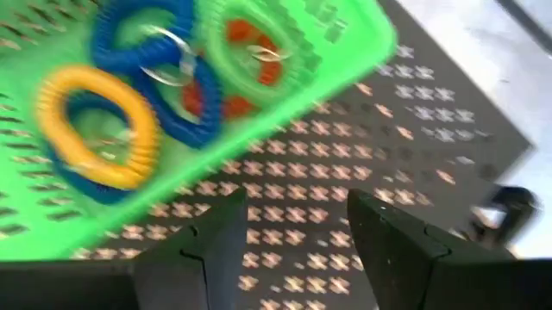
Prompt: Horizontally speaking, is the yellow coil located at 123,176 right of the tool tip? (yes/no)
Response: no

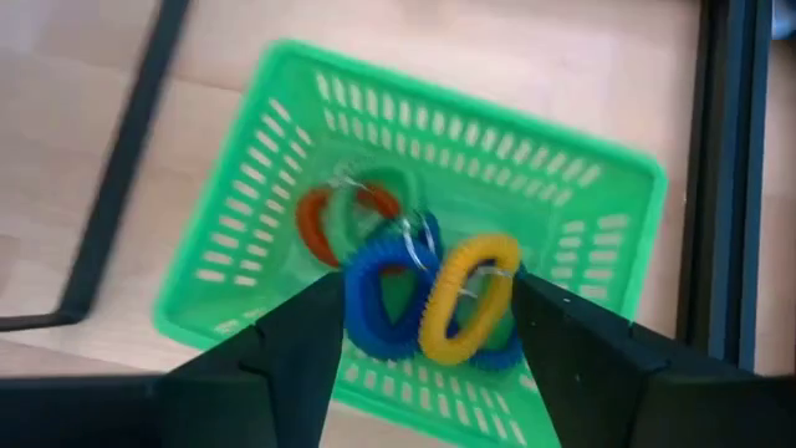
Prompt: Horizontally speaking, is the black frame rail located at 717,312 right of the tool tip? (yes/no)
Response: yes

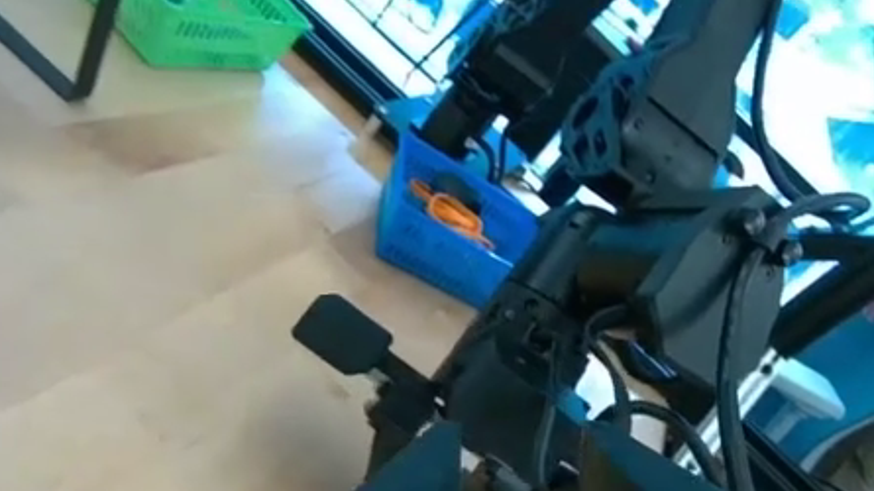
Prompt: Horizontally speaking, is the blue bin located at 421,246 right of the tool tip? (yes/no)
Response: no

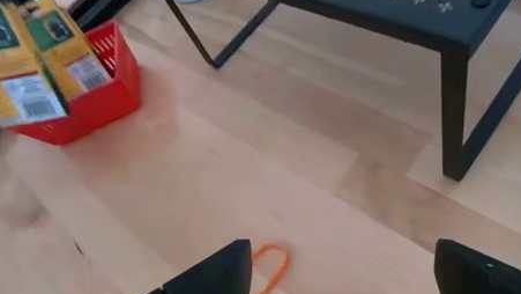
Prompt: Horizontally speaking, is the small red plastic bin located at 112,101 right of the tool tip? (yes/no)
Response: no

